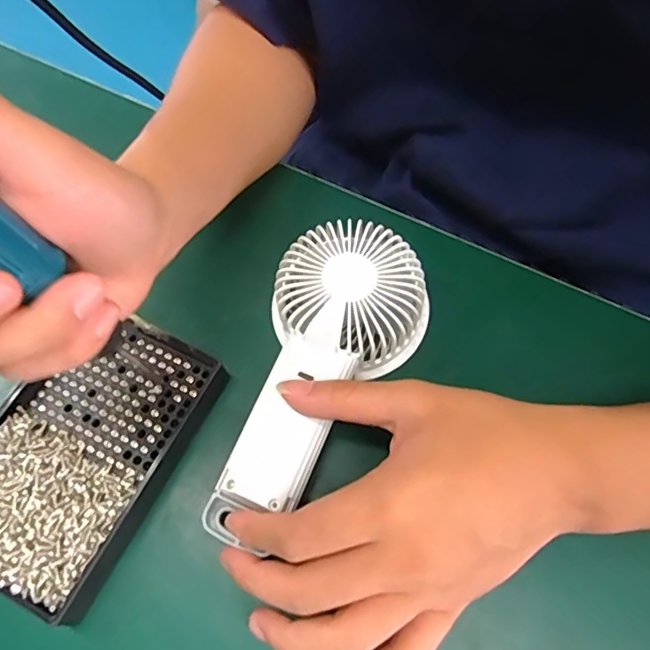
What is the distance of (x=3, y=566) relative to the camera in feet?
0.758

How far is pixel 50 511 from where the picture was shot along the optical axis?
24.1 centimetres

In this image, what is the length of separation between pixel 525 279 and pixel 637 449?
0.443ft

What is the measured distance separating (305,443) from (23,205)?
0.155 metres

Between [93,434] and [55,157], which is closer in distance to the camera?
[55,157]

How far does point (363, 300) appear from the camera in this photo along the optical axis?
270mm

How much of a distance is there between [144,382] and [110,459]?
4.2 cm

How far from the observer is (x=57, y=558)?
9.17 inches

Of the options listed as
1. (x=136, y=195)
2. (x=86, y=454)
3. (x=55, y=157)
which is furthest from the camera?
(x=86, y=454)

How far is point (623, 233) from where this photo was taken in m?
0.323

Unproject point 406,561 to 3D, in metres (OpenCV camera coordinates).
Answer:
(0.032, 0.093, 0.205)

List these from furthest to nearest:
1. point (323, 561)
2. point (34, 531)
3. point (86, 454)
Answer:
point (86, 454)
point (34, 531)
point (323, 561)

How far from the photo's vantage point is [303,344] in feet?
0.879

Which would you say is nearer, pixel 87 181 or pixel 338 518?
pixel 87 181

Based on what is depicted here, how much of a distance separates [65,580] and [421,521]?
159 millimetres

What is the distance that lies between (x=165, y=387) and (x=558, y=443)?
19.2 cm

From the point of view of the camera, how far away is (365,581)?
0.210 m

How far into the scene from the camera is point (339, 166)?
0.417 m

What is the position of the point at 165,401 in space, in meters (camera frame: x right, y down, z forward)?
(-0.084, 0.041, 0.276)

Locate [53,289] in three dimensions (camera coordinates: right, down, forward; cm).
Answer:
(-9.1, -1.2, 17.6)

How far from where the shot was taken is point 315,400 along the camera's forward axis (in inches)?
9.55
